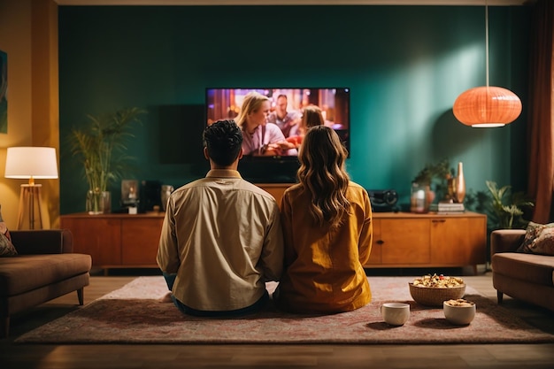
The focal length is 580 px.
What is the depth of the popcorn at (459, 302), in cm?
293.9
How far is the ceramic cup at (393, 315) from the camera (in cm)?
286.7
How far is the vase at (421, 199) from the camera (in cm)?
521.5
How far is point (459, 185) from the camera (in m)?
5.23
